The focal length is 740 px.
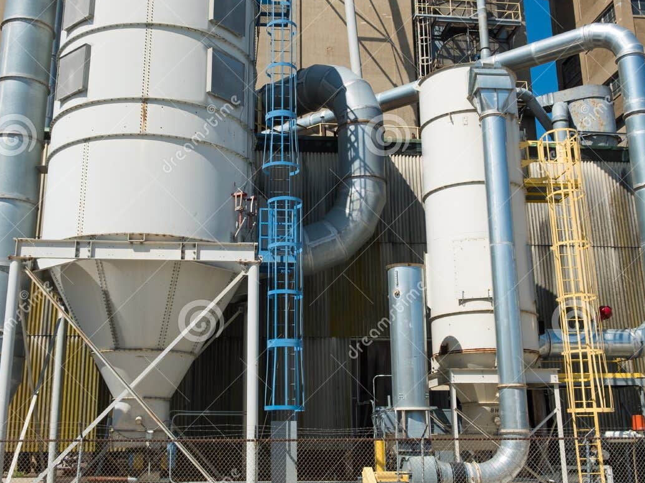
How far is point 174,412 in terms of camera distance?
52.4 ft

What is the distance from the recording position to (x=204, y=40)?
13.9 m

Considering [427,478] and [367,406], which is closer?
[427,478]

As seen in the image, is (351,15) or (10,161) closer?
(10,161)

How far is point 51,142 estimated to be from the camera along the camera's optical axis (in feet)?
46.5

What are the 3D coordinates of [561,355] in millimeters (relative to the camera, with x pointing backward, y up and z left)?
(-16047, -2442, -5121)

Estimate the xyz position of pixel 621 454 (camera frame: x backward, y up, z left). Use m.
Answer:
(-17.38, -4.93, -6.91)

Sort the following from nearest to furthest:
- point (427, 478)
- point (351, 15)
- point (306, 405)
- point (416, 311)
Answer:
point (427, 478)
point (416, 311)
point (306, 405)
point (351, 15)

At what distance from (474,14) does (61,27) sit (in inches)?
813

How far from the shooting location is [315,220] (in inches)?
772

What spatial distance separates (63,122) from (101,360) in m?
4.55

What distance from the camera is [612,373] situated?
1701 cm

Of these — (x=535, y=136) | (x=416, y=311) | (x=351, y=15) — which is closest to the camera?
(x=416, y=311)

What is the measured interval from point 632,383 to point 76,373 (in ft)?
41.6

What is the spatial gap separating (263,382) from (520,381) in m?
6.38

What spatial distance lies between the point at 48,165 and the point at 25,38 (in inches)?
133

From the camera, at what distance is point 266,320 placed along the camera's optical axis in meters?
16.0

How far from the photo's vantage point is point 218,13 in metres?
14.2

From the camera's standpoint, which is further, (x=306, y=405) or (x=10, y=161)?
(x=306, y=405)

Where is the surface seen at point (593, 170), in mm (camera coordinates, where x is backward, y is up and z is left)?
(-21154, 2018, -7632)

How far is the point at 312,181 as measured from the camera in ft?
66.0

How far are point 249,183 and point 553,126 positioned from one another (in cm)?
1017

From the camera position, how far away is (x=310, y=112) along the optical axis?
21165mm
